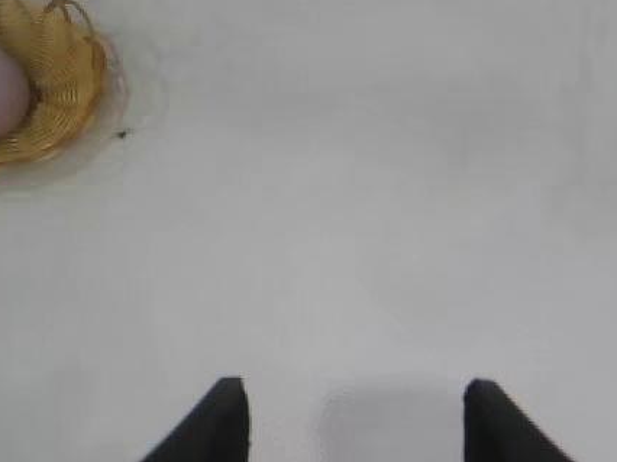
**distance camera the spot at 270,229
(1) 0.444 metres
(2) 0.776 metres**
1

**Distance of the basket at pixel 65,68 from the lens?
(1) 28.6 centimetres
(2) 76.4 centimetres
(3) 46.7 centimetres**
3

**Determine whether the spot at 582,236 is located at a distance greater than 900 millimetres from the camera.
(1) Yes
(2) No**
2

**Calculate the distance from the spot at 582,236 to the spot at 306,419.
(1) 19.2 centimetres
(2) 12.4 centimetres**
1

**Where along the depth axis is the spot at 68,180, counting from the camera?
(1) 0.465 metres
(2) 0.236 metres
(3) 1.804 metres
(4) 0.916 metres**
1

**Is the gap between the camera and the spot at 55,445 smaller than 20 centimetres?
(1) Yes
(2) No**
2

